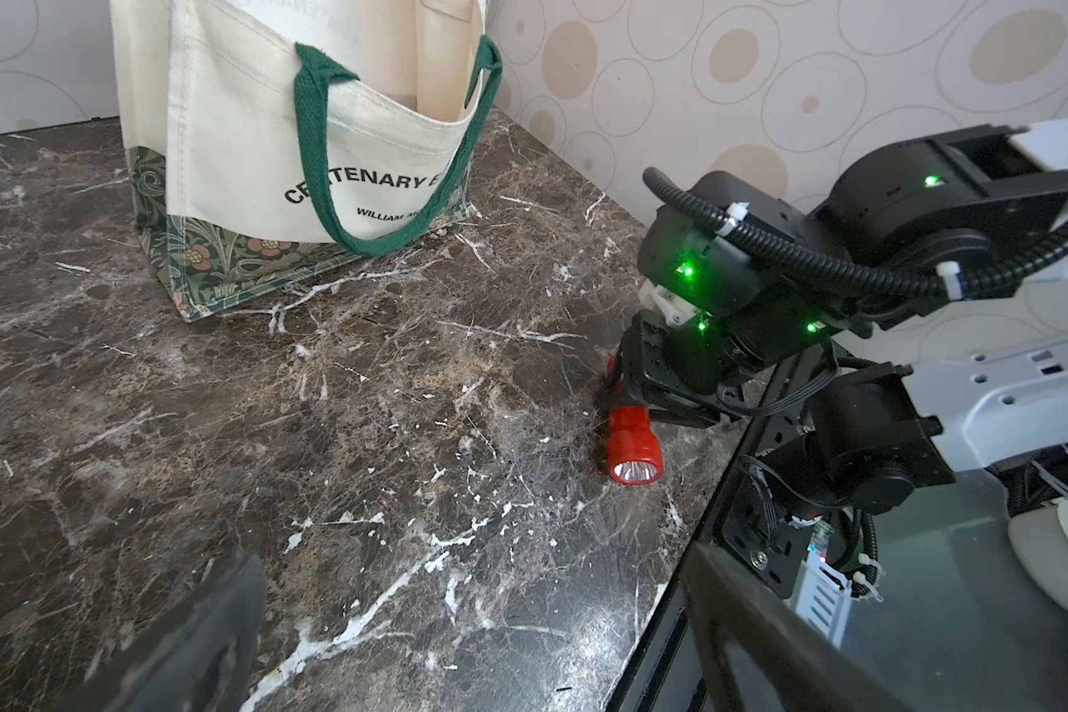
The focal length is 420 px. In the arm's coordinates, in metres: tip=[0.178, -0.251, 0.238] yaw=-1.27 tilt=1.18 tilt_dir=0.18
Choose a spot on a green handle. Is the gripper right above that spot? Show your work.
Green handle: at (322, 72)
Spot straight below the gripper: (375, 661)
Offset right in the picture ≈ -0.083 m
Offset up in the picture ≈ 0.229 m
Picture right, in the arm's axes = (cos(yaw), sin(yaw)) = (cos(-1.27), sin(-1.27)) = (0.296, -0.955)
Picture up, in the arm's axes = (-sin(yaw), cos(yaw)) = (0.955, 0.296)
Move = offset right × picture right + offset up × picture up = -0.083 × (0.296, -0.955) + 0.229 × (0.955, 0.296) = (0.194, 0.147) m
Goal = tip + move = (0.178, -0.251) + (0.194, 0.147) = (0.372, -0.104) m
Distance to move = √(0.194² + 0.147²) = 0.243 m
Lined up (within 0.02 m)? 0.243 ≥ 0.02, so no
